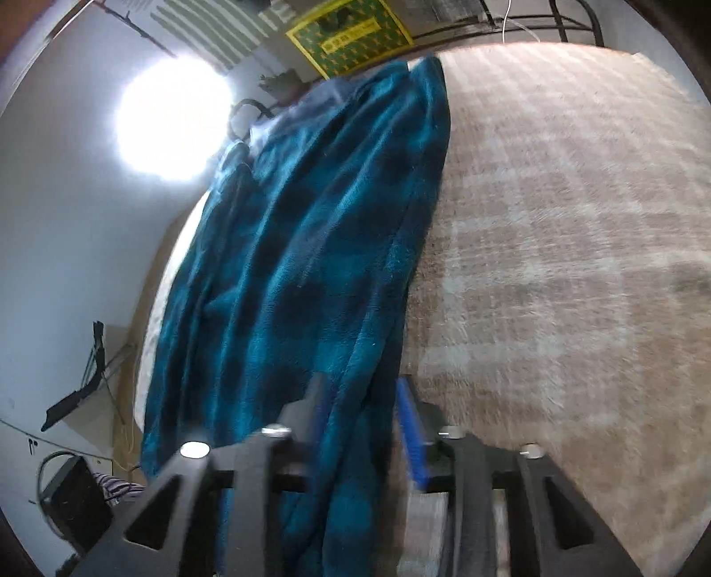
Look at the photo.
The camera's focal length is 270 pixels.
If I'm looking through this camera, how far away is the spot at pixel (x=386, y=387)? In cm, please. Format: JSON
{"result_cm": 14.5}
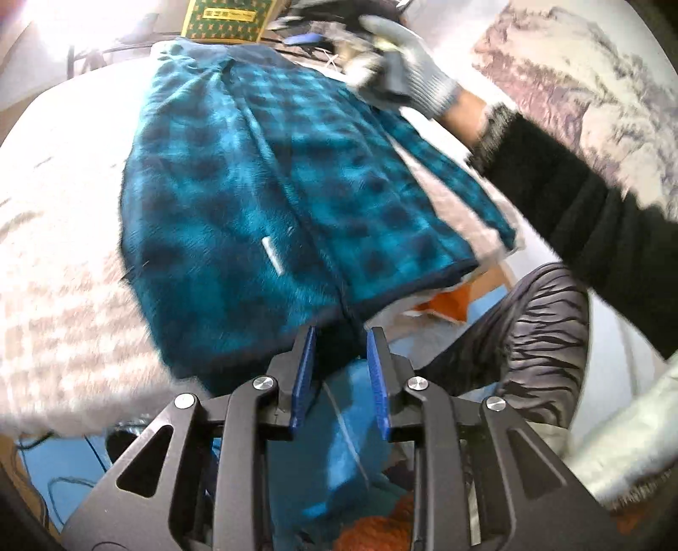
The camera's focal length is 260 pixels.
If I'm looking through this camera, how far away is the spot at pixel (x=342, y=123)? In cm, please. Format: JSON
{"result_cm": 36.3}
